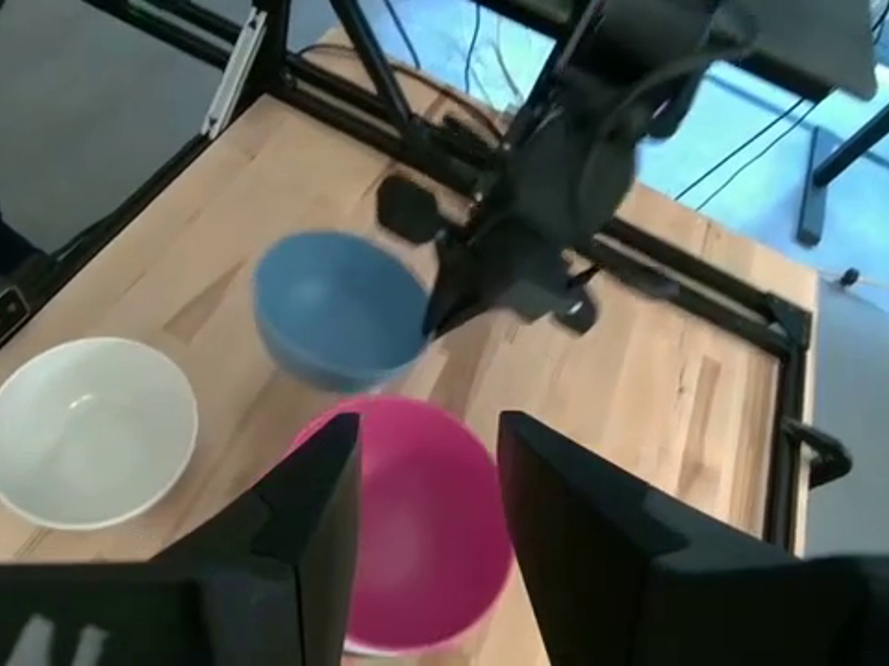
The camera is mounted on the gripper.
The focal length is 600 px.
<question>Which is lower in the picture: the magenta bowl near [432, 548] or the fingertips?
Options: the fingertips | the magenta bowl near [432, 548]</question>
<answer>the magenta bowl near [432, 548]</answer>
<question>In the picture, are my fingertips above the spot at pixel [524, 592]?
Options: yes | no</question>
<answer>yes</answer>
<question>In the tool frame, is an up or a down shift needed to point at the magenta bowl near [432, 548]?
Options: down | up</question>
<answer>down</answer>
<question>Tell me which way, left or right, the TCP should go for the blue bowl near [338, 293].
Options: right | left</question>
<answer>left</answer>
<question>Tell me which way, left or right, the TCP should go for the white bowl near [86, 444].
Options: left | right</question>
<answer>left</answer>
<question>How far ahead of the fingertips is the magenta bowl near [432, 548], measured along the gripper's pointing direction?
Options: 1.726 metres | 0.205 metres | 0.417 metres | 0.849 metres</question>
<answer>0.205 metres</answer>
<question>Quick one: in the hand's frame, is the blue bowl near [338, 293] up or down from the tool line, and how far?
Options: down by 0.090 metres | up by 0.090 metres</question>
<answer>down by 0.090 metres</answer>
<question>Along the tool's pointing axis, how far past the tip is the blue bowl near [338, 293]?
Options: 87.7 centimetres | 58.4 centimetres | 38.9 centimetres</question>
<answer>38.9 centimetres</answer>
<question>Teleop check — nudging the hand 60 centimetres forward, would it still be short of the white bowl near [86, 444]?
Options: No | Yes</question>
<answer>No</answer>
